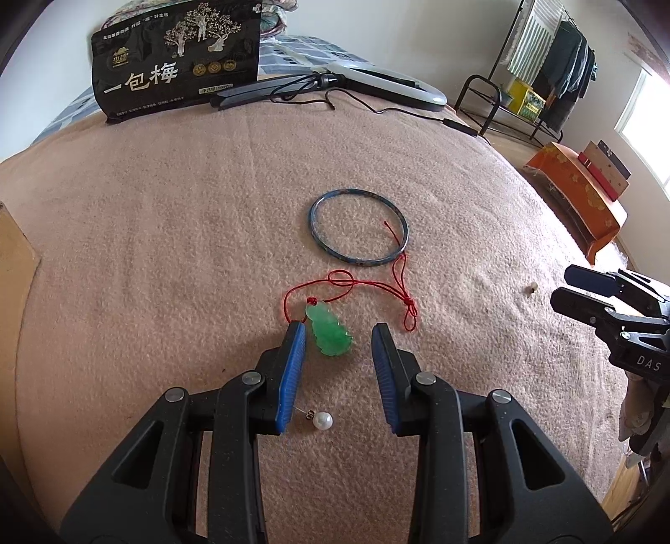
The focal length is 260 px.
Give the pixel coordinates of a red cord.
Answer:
(368, 284)

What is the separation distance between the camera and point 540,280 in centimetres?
18.9

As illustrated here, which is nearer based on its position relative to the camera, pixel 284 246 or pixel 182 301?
pixel 182 301

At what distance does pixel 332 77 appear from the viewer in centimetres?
34.5

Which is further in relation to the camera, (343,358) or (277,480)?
(343,358)

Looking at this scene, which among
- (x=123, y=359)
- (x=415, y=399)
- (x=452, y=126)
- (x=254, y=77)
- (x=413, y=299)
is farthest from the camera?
(x=452, y=126)

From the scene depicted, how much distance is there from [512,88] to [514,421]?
7.472ft

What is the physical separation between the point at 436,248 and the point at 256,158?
0.537ft

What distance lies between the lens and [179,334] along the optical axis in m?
0.110

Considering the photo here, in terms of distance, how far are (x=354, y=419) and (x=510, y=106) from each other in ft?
7.430

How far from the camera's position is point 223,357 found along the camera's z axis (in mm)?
109

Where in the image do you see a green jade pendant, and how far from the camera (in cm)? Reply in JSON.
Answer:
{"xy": [329, 332], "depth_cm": 12.6}

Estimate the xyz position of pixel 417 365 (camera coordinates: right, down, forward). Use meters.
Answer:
(0.029, 0.036, 0.084)

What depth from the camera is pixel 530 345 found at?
0.480 ft

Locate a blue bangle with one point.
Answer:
(358, 232)

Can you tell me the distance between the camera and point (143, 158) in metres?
0.181

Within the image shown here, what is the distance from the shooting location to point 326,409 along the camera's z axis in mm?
106

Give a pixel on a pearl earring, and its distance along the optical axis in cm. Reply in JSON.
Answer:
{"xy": [323, 419], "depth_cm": 10.1}

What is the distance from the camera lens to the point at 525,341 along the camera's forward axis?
14.8 cm

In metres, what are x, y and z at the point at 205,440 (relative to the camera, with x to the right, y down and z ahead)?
(-0.059, 0.080, 0.085)

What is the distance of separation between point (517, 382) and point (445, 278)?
0.092 m
